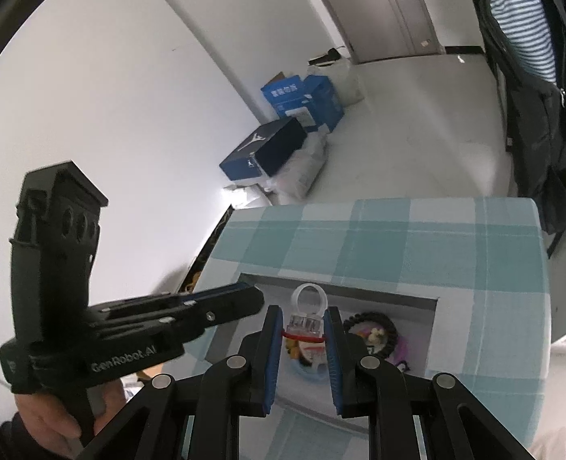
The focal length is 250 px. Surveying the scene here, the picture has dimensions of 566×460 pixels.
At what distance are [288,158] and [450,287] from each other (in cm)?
96.4

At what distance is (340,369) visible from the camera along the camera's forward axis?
0.071 meters

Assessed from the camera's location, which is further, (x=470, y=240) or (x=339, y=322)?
(x=470, y=240)

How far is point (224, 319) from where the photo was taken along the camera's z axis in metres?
0.137

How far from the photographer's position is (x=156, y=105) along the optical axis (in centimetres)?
86.6

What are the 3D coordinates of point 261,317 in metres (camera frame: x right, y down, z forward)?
(-0.024, 0.093, 0.258)

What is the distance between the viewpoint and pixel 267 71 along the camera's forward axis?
1288 millimetres

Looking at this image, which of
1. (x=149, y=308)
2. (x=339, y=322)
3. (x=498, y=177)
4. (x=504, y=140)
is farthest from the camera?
(x=504, y=140)

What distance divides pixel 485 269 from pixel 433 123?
1.093 metres

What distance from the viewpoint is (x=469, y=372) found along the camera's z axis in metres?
0.129

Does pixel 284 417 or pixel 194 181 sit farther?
pixel 194 181

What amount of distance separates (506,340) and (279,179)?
963 mm

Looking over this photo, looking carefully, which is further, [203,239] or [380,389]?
[203,239]

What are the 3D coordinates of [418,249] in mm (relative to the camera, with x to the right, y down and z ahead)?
(133, 17, 220)

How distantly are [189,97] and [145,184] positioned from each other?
441mm

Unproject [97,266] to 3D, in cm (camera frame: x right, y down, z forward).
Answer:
(-72.2, 12.2, 76.7)

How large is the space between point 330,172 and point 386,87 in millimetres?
891

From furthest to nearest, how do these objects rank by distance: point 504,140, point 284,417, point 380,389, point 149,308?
point 504,140, point 284,417, point 149,308, point 380,389

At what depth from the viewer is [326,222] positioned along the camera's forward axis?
306 millimetres

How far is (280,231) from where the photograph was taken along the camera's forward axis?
34.0 cm

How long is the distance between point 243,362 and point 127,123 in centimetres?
105.5

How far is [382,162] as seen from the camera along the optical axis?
960 millimetres

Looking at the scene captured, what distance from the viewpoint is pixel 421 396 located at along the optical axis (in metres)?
0.056
